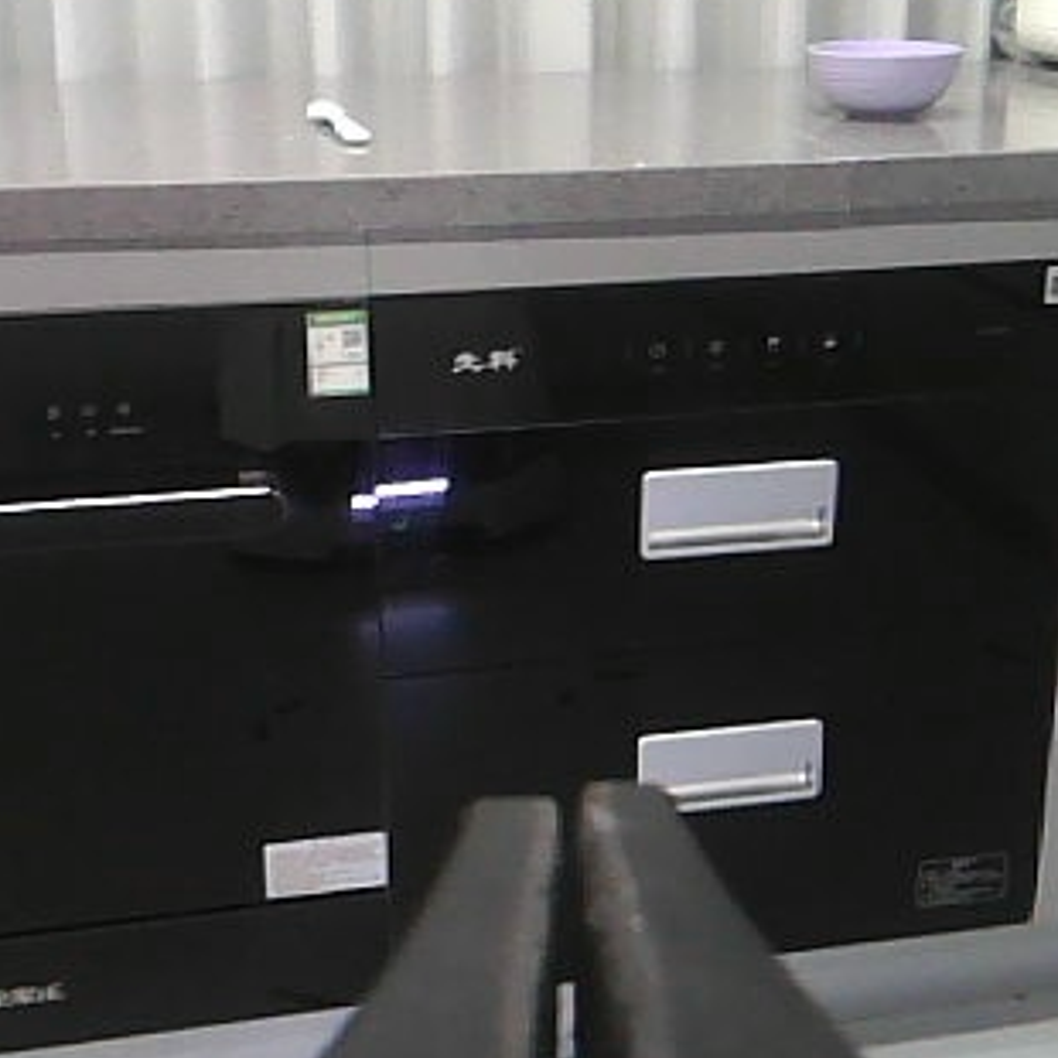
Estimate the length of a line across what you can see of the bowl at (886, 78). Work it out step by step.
Actual size: about 12.3 cm
Opposite edges: (813, 78), (950, 78)
Size in pixels = 950 - 813 = 137 px
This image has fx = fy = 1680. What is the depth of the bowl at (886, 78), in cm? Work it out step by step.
Depth = focal length * actual size / size in pixels = 1680 * 12.3 / 137 = 150.8 cm
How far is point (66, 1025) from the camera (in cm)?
136.6
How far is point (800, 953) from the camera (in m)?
1.51
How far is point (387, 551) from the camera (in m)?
1.28
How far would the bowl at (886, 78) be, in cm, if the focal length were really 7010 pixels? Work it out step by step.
Depth = focal length * actual size / size in pixels = 7010 * 12.3 / 137 = 629.4 cm
